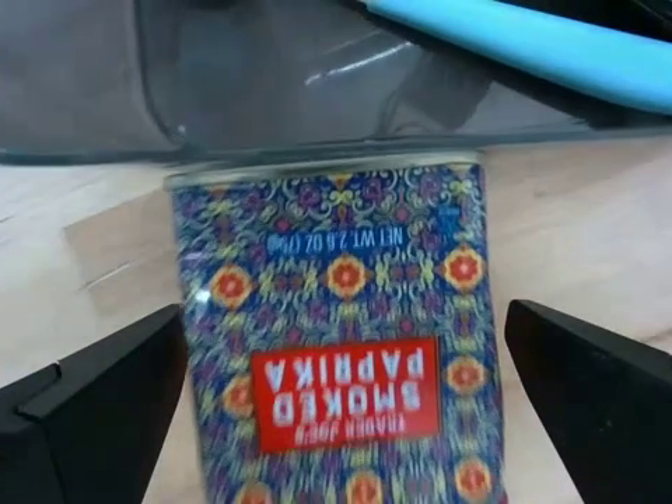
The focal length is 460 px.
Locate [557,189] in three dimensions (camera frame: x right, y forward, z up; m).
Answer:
(0.059, 0.124, 0.017)

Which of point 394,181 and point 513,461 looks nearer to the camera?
point 394,181

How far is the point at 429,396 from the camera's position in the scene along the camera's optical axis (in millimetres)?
99

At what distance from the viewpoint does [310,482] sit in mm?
97

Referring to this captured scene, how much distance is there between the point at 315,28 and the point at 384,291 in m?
0.069

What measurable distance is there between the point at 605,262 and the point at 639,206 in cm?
1.7

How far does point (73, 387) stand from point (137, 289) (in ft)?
0.192

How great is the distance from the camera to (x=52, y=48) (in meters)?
0.113

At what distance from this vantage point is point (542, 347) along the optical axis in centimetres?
9.5

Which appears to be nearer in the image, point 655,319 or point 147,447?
point 147,447

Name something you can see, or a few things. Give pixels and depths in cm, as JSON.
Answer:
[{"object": "flat rectangular smoked paprika tin", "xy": [340, 352], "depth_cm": 9.8}]

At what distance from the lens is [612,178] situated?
0.407ft

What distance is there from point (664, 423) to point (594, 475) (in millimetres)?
21

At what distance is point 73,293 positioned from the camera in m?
0.119

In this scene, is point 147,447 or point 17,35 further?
point 17,35

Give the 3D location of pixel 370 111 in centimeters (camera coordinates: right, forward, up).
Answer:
(0.9, 11.8, 3.6)

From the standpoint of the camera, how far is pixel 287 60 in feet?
0.378

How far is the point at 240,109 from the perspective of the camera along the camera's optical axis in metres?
0.116
